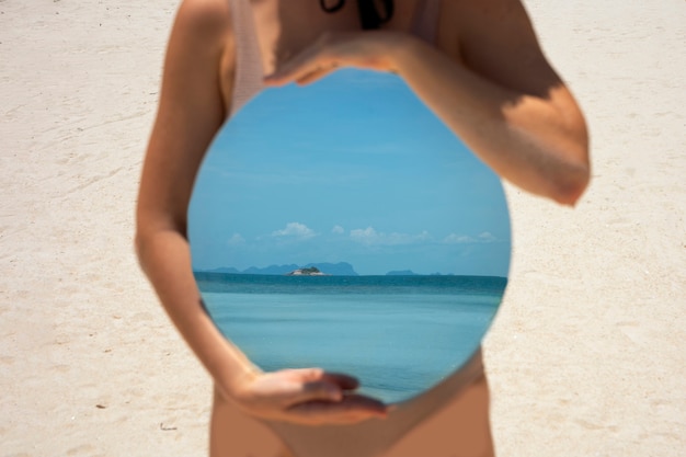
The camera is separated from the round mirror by 1.61 metres.
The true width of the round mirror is 0.39 metres.
